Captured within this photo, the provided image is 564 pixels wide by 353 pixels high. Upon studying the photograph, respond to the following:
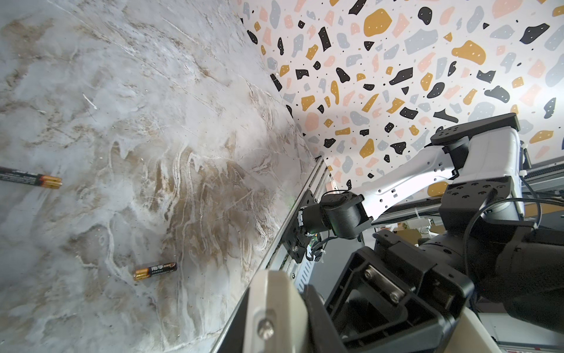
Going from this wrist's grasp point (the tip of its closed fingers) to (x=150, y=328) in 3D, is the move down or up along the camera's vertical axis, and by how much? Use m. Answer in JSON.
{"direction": "down", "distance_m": 0.090}

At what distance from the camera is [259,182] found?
41.7 cm

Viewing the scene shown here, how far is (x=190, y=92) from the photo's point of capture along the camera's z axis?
347 mm

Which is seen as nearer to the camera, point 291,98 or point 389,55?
point 389,55

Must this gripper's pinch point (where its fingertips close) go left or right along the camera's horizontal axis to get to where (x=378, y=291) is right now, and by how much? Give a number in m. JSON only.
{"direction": "right", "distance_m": 0.072}

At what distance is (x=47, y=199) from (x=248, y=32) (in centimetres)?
67.2

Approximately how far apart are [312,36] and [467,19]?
1.210 ft

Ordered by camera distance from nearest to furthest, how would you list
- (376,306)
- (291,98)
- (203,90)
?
1. (376,306)
2. (203,90)
3. (291,98)

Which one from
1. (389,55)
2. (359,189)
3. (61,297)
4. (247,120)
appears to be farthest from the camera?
(389,55)

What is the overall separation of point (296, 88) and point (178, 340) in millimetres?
667

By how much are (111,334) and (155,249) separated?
79mm

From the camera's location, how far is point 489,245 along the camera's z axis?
190mm

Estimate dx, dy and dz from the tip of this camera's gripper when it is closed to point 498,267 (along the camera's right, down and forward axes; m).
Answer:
(0.177, 0.009, 0.063)

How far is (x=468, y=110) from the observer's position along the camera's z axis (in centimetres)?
53.9

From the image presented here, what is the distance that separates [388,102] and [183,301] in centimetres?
67.7

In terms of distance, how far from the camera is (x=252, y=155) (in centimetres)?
42.6

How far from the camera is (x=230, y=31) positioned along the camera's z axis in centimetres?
50.7

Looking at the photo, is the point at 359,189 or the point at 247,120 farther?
the point at 247,120

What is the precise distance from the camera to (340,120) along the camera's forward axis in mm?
662

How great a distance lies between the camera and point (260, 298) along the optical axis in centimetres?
6.6

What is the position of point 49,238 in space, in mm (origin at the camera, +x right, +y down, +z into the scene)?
(-202, 43, 175)

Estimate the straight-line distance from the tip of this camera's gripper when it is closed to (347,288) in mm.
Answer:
79

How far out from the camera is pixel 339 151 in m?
0.708

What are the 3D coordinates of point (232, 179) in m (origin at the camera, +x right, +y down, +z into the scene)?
(-0.084, -0.009, 0.361)

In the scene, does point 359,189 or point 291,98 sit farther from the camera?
point 291,98

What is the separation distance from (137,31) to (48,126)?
19.8cm

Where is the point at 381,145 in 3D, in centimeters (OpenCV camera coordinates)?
(34.0, -12.4, 65.2)
